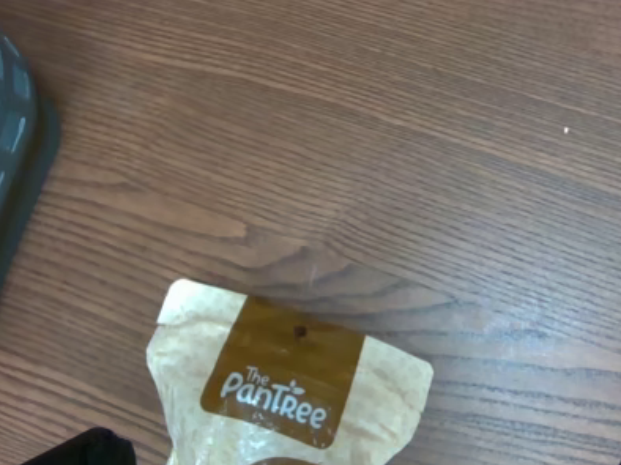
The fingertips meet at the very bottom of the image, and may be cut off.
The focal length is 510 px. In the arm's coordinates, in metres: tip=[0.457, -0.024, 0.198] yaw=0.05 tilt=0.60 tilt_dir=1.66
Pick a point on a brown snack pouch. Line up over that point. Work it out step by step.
Brown snack pouch: at (293, 396)
Spot straight below the gripper: (377, 392)
Offset right in the picture ≈ -0.040 m
Offset up in the picture ≈ -0.001 m
Picture right, in the arm's axes = (cos(yaw), sin(yaw)) = (cos(0.05), sin(0.05)) = (0.999, 0.050)
Picture up, in the arm's axes = (-sin(yaw), cos(yaw)) = (-0.050, 0.999)
Move = offset right * picture right + offset up * picture up = -0.040 * (0.999, 0.050) + (-0.001) * (-0.050, 0.999) = (-0.040, -0.003) m
New position = tip + move = (0.457, -0.024) + (-0.040, -0.003) = (0.417, -0.027) m
Length of the move = sqrt((-0.040)^2 + (-0.003)^2) = 0.040 m
Already lined up (within 0.02 m)? 0.040 >= 0.02, so no
